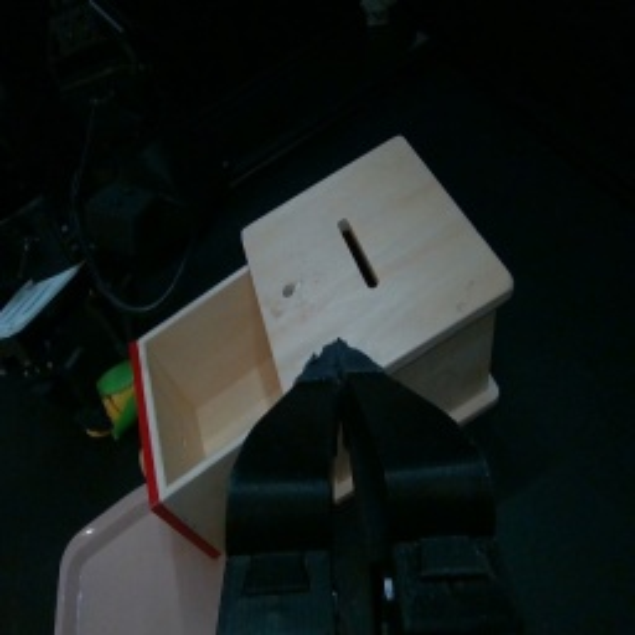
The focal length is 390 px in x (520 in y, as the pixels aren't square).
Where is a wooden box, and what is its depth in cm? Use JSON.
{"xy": [378, 256], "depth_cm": 27.3}
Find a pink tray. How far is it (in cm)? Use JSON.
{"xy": [130, 569], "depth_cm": 32.6}
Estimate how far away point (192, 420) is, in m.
0.35
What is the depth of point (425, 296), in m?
0.25
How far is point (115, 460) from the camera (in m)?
0.39
